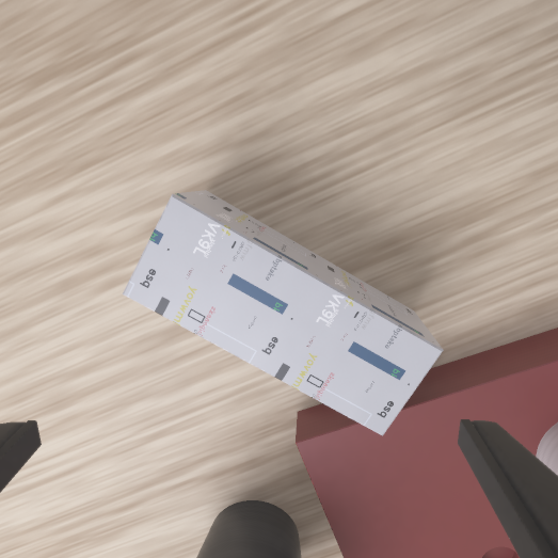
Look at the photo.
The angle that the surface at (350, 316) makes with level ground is 0°.
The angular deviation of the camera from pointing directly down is 13°.
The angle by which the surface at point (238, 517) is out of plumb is 7°.
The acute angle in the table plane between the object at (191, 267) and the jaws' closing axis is 30°.
